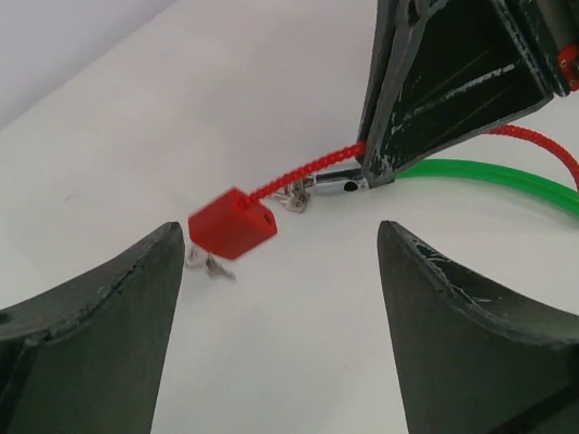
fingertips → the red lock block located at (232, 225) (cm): 4
